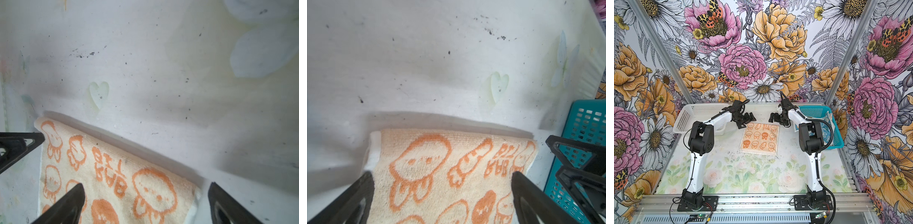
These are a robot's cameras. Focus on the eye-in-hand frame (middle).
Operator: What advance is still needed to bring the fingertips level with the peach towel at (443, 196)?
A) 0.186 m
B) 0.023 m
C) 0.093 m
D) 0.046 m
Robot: B
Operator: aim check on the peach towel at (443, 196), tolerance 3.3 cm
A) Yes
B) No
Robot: B
